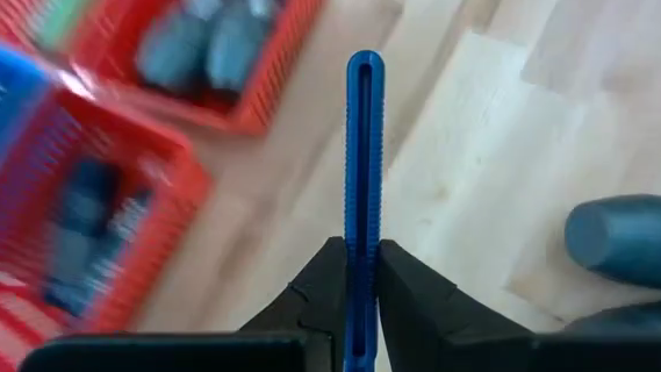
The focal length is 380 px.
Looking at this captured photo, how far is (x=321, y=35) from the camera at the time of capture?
25.9 cm

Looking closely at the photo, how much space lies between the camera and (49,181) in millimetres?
239

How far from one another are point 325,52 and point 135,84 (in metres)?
0.123

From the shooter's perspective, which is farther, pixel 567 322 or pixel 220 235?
pixel 220 235

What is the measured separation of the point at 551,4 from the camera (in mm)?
240

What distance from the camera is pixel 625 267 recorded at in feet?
0.544

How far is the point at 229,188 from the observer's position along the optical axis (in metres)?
0.243

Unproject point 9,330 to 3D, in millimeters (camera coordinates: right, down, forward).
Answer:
(-182, 82, 208)

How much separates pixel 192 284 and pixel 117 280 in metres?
0.055

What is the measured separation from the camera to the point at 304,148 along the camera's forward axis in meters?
0.242

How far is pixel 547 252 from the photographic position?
0.207 meters

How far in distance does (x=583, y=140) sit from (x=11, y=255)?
36.0 centimetres

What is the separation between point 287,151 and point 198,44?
0.276 feet

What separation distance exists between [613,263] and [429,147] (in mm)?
108

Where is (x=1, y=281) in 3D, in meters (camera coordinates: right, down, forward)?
(-0.212, 0.062, 0.236)

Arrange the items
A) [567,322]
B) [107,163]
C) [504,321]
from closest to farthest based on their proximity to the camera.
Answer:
[504,321]
[567,322]
[107,163]

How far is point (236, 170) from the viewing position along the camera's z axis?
0.245 m

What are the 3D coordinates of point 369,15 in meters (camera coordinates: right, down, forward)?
(0.027, -0.116, 0.257)

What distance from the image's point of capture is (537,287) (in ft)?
0.667

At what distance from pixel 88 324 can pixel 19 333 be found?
6.5cm

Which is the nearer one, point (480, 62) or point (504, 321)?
point (504, 321)

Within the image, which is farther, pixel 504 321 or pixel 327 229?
pixel 327 229

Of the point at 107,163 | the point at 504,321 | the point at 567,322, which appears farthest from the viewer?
the point at 107,163
